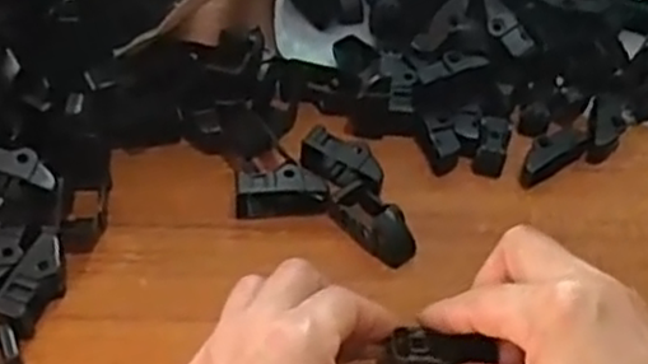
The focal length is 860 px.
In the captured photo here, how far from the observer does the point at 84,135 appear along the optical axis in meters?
0.447

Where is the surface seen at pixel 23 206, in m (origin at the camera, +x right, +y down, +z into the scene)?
(-0.153, 0.013, 0.439)

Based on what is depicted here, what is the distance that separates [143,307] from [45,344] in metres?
0.049

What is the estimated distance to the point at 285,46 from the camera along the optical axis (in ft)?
1.760

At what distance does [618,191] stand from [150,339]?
275 mm

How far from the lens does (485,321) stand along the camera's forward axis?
0.357 m

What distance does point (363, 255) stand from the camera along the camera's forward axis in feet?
1.494

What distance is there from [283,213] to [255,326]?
0.391ft

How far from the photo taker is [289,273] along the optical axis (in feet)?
1.276

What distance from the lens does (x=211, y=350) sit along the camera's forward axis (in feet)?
1.182

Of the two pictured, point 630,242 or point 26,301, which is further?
point 630,242

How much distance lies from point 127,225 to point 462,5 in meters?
0.239

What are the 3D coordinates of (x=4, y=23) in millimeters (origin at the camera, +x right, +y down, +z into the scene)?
(-184, -91, 497)

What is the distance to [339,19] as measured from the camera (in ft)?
1.871

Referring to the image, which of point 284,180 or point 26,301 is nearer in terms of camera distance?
point 26,301

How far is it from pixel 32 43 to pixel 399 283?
0.247 meters

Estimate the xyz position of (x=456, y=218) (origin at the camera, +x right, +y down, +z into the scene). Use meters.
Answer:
(0.073, 0.020, 0.477)

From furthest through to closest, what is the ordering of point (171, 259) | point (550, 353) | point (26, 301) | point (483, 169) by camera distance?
point (483, 169) > point (171, 259) > point (26, 301) > point (550, 353)

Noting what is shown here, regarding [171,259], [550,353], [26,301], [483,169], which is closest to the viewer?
[550,353]

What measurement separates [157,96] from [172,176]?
0.148ft

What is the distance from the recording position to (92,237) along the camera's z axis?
17.55 inches

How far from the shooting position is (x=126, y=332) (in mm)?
416

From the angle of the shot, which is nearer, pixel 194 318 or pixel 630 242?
pixel 194 318
